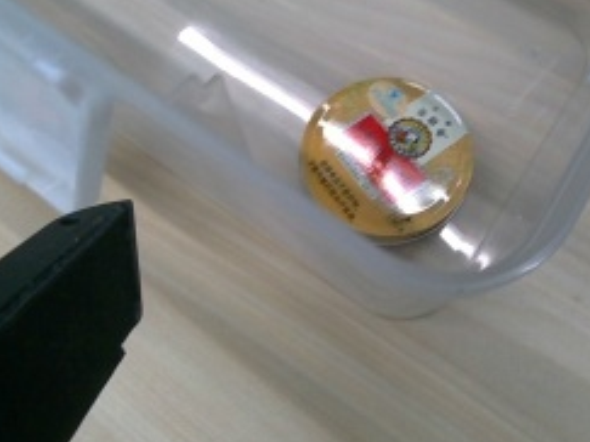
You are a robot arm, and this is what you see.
Could a parallel gripper set to 4 cm close around the round gold candy tin at pixel 384,139?
a) No
b) Yes
a) No
i need the depth for the round gold candy tin at pixel 384,139
a) 97.4 cm
b) 21.6 cm
c) 45.9 cm
d) 10.2 cm
b) 21.6 cm
